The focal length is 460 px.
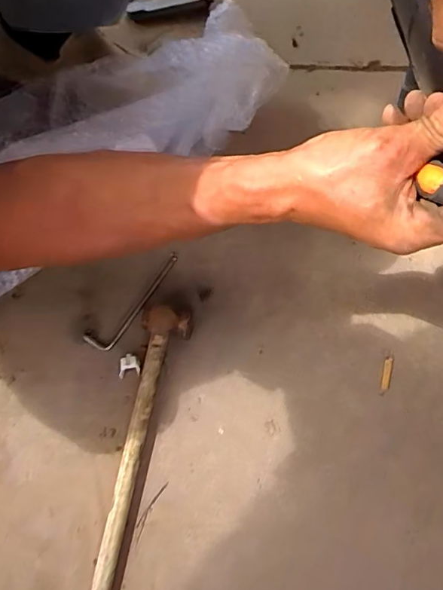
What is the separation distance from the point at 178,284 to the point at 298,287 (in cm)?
15.4

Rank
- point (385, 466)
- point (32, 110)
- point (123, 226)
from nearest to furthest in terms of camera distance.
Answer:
1. point (123, 226)
2. point (385, 466)
3. point (32, 110)

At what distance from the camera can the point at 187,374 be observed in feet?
1.88

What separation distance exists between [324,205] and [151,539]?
1.398 ft

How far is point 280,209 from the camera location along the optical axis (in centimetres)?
28.4

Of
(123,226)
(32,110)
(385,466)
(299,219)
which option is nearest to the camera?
(299,219)

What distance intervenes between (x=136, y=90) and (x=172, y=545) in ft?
1.67

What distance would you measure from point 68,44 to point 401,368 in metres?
0.57

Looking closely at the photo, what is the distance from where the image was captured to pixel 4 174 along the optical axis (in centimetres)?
35.5

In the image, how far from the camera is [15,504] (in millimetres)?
558

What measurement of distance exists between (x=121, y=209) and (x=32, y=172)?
0.08 m

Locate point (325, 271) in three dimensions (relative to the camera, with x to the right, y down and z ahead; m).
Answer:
(0.137, -0.032, 0.581)

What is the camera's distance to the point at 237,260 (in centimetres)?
59.9

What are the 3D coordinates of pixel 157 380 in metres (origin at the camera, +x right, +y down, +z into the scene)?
(-0.070, 0.097, 0.555)

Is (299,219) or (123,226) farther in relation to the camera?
(123,226)

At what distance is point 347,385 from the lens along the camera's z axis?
546mm

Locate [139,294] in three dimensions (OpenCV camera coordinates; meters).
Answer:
(-0.099, -0.003, 0.595)

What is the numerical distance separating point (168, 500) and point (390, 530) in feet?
0.82

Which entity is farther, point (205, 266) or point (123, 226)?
point (205, 266)

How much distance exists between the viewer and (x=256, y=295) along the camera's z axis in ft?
1.94

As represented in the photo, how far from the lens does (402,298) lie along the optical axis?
556 millimetres

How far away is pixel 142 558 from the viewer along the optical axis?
1.709 feet

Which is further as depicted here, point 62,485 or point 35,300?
point 35,300
